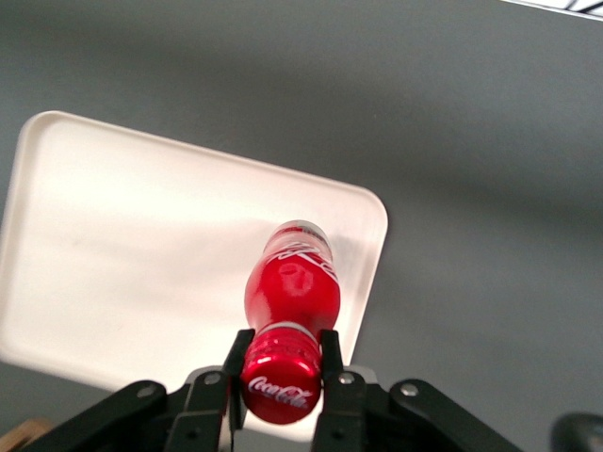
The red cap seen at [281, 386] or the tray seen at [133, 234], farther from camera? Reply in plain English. The tray.
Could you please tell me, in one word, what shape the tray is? Rectangular
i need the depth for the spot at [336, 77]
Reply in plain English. Around 355 mm.
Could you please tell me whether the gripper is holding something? Yes, the gripper is holding a bottle.
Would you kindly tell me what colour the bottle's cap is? The bottle's cap is red.
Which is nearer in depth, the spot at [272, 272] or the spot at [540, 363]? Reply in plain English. the spot at [272, 272]
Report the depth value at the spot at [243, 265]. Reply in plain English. Close to 367 mm.
